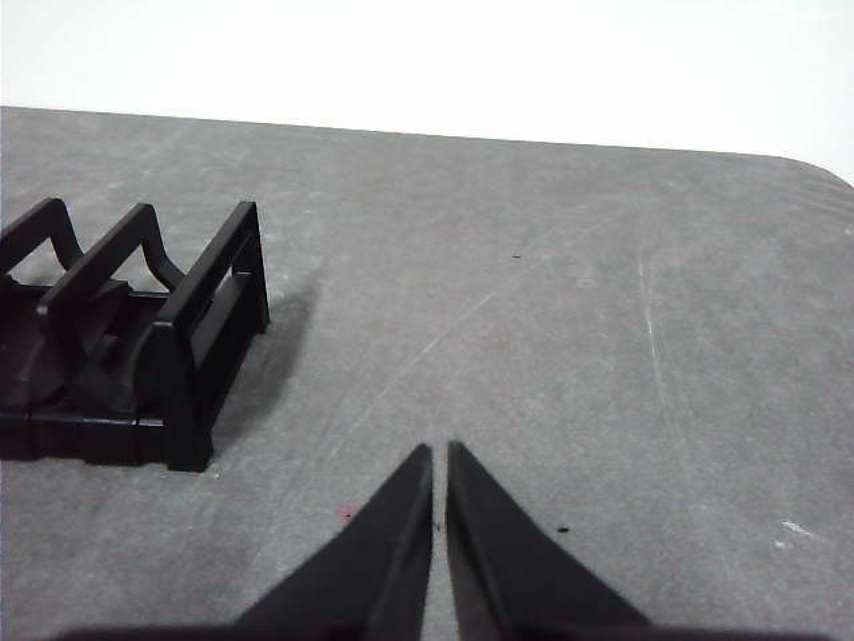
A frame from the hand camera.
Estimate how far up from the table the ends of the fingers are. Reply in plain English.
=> The tips are 0.117 meters up.
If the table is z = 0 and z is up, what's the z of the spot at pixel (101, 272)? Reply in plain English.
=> Its height is 0.067 meters.
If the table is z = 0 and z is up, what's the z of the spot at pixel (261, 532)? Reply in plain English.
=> Its height is 0.000 meters.
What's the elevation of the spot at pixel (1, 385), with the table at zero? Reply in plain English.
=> It's 0.026 meters up.
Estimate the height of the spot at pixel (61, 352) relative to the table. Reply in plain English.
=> Its height is 0.056 meters.
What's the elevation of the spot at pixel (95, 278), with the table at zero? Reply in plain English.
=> It's 0.067 meters up.
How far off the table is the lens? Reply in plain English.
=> It's 0.210 meters up.
